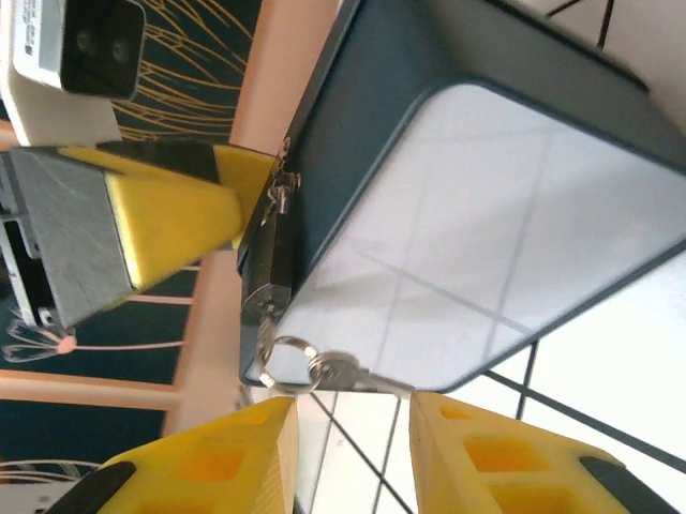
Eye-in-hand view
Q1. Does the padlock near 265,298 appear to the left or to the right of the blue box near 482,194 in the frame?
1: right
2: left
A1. 2

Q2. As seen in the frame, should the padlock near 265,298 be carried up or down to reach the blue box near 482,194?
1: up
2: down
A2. 1

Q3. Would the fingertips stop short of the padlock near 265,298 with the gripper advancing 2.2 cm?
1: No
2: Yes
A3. 2

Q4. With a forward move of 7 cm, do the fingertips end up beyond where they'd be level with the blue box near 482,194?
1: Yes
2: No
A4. 1

